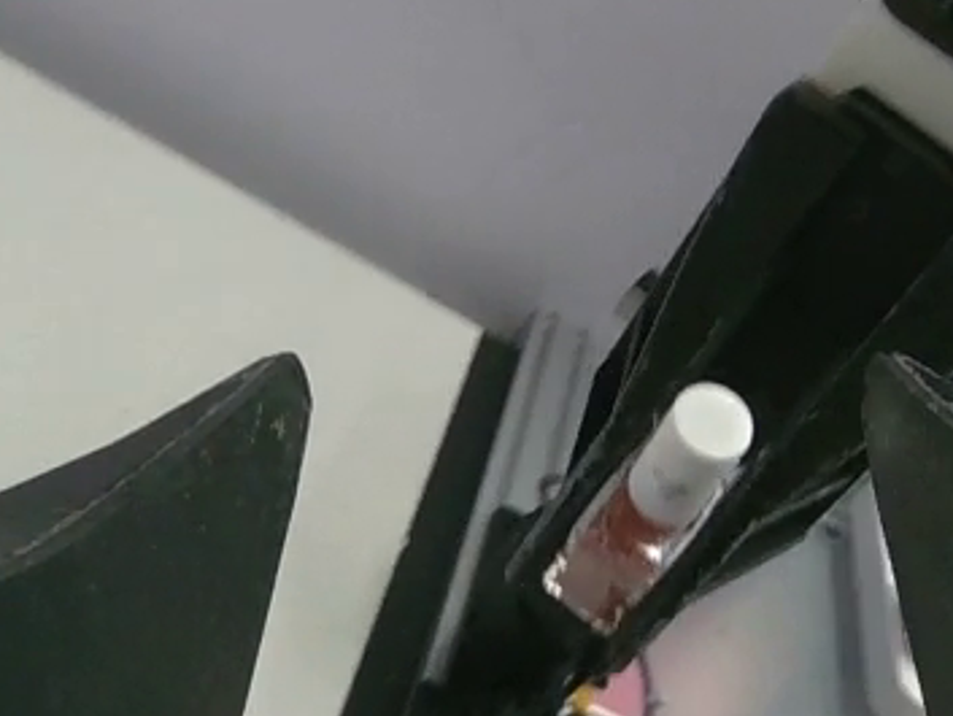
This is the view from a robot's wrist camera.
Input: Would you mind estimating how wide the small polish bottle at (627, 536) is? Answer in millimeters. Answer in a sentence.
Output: A gripper closing on the small polish bottle at (627, 536) needs an opening of about 17 mm.
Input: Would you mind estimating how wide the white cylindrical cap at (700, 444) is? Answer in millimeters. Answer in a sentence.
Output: A gripper closing on the white cylindrical cap at (700, 444) needs an opening of about 16 mm.
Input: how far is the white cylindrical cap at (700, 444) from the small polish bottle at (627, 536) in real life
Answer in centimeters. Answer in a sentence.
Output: The actual distance between the small polish bottle at (627, 536) and the white cylindrical cap at (700, 444) is close to 3.4 cm.
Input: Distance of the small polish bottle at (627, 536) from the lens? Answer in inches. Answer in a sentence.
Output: Along the camera's viewing axis, the small polish bottle at (627, 536) is 8.5 in out.
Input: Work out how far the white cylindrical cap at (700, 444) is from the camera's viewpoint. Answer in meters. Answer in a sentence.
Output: In this image, the depth of the white cylindrical cap at (700, 444) is roughly 0.194 m.
